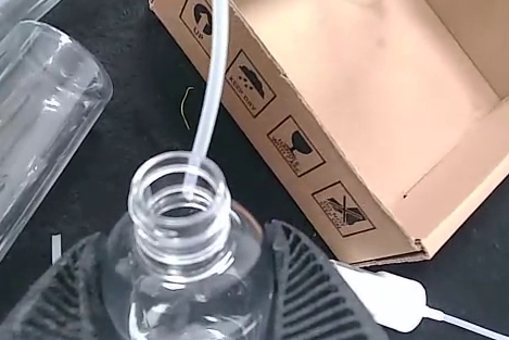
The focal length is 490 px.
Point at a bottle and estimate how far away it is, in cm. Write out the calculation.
Location: (187, 262)
Edge pixels: (115, 325), (272, 259)
Size in pixels = √((272 - 115)² + (325 - 259)²) = 170 px
Actual size ≈ 4.0 cm
Depth = focal length · actual size / size in pixels = 490 · 4.0 / 170 = 11.5 cm
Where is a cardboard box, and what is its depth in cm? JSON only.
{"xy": [391, 110], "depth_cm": 25.4}
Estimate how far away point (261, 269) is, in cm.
11.5
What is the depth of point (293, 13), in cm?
25.2
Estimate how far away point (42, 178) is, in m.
0.177
